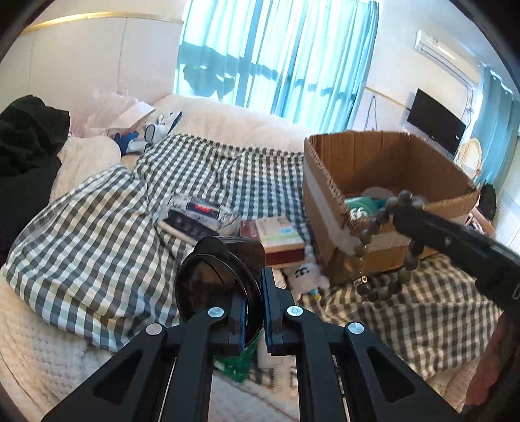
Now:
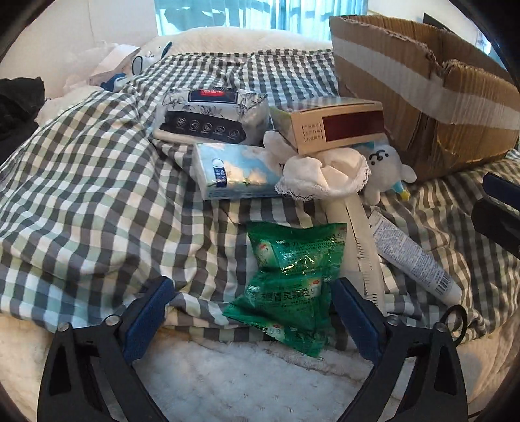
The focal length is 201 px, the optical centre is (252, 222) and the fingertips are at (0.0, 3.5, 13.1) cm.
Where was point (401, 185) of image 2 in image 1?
[317, 290]
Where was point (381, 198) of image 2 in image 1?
[302, 297]
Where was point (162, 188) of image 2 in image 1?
[163, 271]
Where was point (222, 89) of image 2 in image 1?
[210, 205]
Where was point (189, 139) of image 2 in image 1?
[182, 235]
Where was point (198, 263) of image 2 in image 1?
[180, 321]
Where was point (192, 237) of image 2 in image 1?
[178, 306]
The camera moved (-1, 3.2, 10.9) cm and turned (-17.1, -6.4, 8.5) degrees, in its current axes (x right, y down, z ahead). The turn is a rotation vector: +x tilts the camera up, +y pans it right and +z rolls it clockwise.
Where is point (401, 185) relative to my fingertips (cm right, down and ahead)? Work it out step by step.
Same point in image 1: (317, 290)
Lens distortion: too large to triangulate
Estimated depth ≈ 13.6 cm
Right of the camera ≈ 12.9 cm
Down from the camera ≈ -3.3 cm
Offset = (right, down, depth) - fingertips = (12.9, -3.3, 13.6) - (0.0, 3.5, 13.1) = (12.9, -6.8, 0.5) cm
If I closed now, would that point be between the fingertips? no
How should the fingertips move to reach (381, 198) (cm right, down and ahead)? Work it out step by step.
Same point in image 1: (302, 297)
Lens distortion: too large to triangulate
Estimated depth ≈ 15.4 cm
Right of the camera ≈ 11.7 cm
Down from the camera ≈ -2.3 cm
Offset = (right, down, depth) - fingertips = (11.7, -2.3, 15.4) - (0.0, 3.5, 13.1) = (11.7, -5.8, 2.3) cm
If I closed now, would that point be between the fingertips? no
